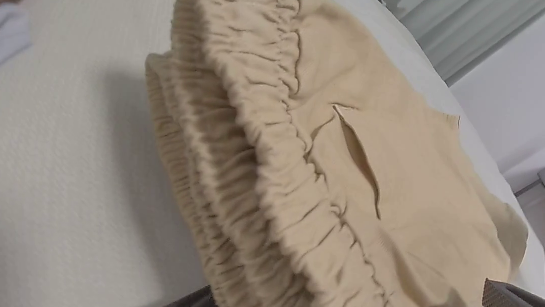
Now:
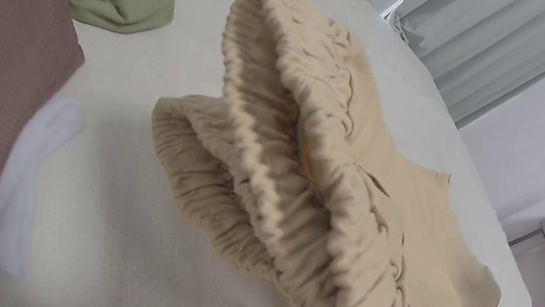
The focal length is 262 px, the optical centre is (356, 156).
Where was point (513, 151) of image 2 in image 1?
[503, 105]
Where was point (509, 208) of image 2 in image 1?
[506, 162]
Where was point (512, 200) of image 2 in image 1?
[508, 153]
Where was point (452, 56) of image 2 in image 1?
[432, 14]
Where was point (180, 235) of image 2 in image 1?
[161, 165]
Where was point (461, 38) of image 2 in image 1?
out of view
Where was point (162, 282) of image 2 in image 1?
[137, 229]
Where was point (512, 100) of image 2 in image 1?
[497, 54]
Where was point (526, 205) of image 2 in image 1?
[522, 157]
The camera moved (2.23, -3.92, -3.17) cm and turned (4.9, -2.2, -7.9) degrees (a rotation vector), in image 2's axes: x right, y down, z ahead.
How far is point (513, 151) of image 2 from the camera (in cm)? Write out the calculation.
In image 1: (503, 105)
Lens distortion: too large to triangulate
Depth ≈ 193.2 cm
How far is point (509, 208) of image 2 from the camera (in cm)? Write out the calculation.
In image 1: (506, 162)
Lens distortion: too large to triangulate
Depth ≈ 205.0 cm
